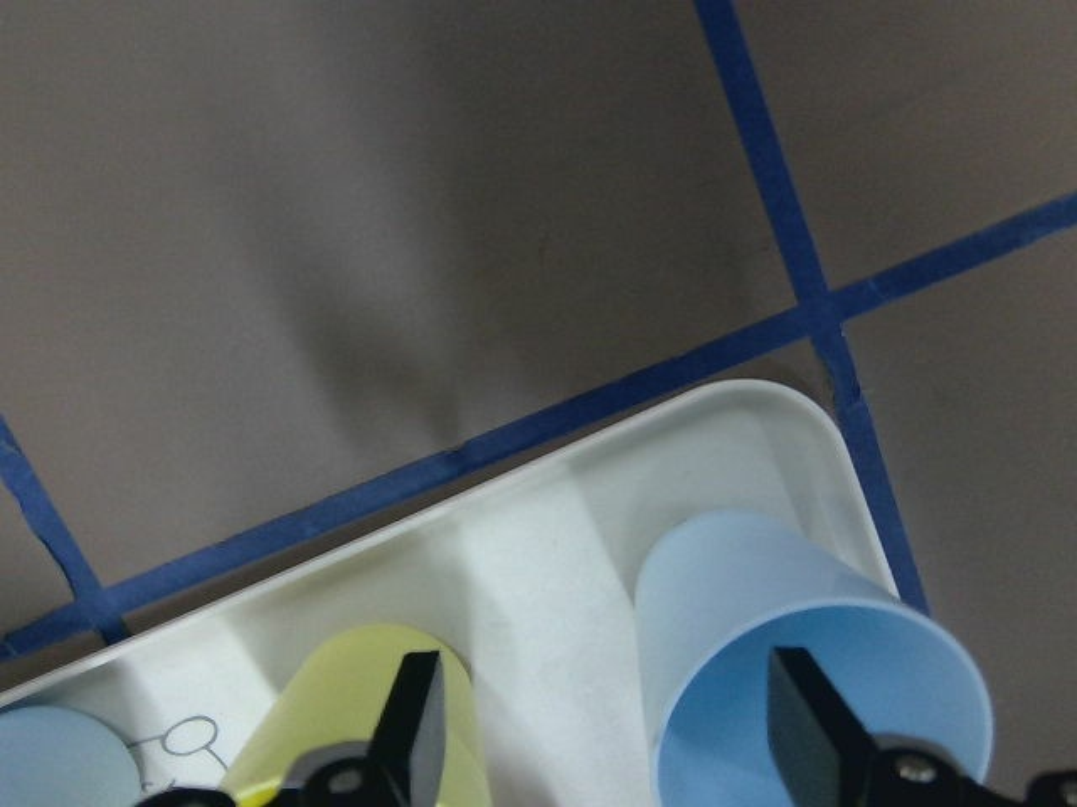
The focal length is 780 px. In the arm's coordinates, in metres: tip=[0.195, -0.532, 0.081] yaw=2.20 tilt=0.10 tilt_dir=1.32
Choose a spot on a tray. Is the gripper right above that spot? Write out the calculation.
Tray: at (539, 537)
Where the gripper would land: (567, 538)
Error right in the image ≈ -0.009 m
Error up in the image ≈ 0.001 m
Image right, in the arm's axes = (cos(yaw), sin(yaw)) = (cos(2.20), sin(2.20)) = (-0.589, 0.808)
Image up, in the arm's axes = (-sin(yaw), cos(yaw)) = (-0.808, -0.589)
Move = error right * image right + error up * image up = -0.009 * (-0.589, 0.808) + 0.001 * (-0.808, -0.589) = (0.004, -0.008) m
Target = tip + move = (0.195, -0.532) + (0.004, -0.008) = (0.199, -0.540) m
Length of the move = sqrt(0.004^2 + (-0.008)^2) = 0.009 m
Lined up (within 0.02 m)? 0.009 < 0.02, so yes
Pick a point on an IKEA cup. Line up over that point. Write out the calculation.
IKEA cup: at (741, 612)
Where the gripper would land: (567, 538)
Error right in the image ≈ 0.031 m
Error up in the image ≈ 0.010 m (measured parallel to the ground, though from here the point appears below the landing spot)
Image right, in the arm's axes = (cos(yaw), sin(yaw)) = (cos(2.20), sin(2.20)) = (-0.589, 0.808)
Image up, in the arm's axes = (-sin(yaw), cos(yaw)) = (-0.808, -0.589)
Move = error right * image right + error up * image up = 0.031 * (-0.589, 0.808) + 0.010 * (-0.808, -0.589) = (-0.026, 0.019) m
Target = tip + move = (0.195, -0.532) + (-0.026, 0.019) = (0.169, -0.513) m
Length of the move = sqrt((-0.026)^2 + 0.019^2) = 0.032 m
Lined up to begin with (within 0.02 m)? 0.032 >= 0.02, so no
